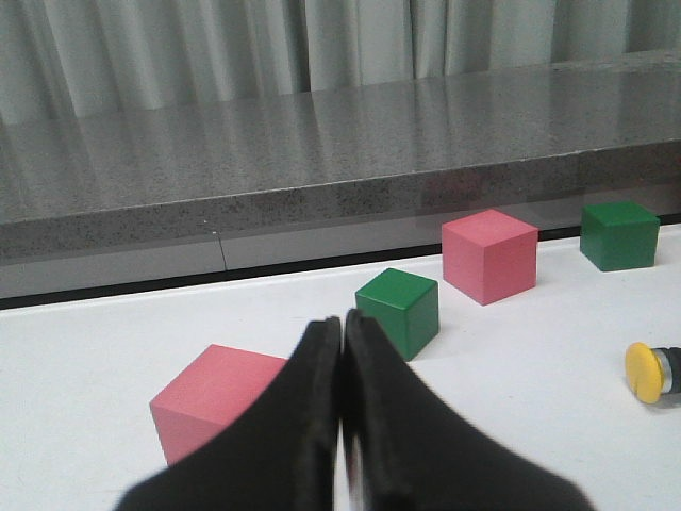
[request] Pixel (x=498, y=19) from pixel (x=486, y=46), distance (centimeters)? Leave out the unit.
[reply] 5.3
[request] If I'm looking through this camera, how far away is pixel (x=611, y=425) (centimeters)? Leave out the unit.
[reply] 33.7
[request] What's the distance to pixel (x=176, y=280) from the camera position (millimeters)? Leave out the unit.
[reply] 575
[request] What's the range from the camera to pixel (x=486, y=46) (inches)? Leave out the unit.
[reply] 42.6
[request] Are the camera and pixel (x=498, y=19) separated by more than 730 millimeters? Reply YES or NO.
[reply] YES
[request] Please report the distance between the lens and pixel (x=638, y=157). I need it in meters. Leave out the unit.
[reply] 0.526
